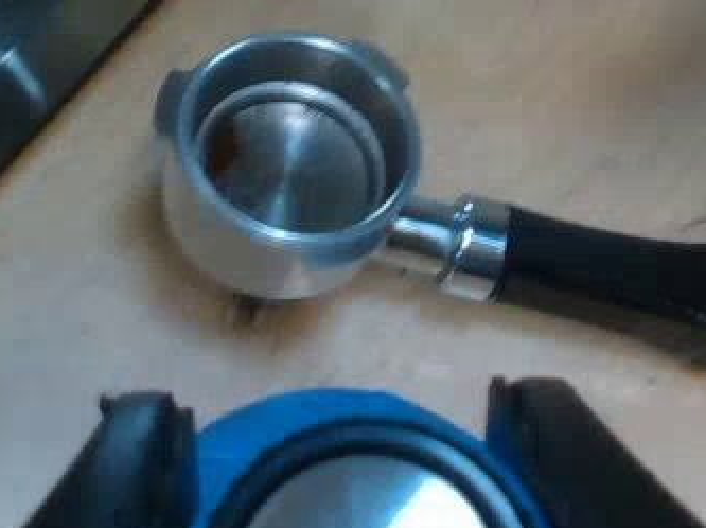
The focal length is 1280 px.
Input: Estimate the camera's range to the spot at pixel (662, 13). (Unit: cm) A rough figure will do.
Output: Roughly 41 cm
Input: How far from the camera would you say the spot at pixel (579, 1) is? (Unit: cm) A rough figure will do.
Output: Roughly 41 cm
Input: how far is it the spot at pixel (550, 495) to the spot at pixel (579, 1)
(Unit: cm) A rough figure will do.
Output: Roughly 33 cm
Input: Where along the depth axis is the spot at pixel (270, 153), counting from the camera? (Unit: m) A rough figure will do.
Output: Roughly 0.32 m
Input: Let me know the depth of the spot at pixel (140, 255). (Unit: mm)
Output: Roughly 352 mm
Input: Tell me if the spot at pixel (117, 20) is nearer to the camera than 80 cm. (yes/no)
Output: Yes
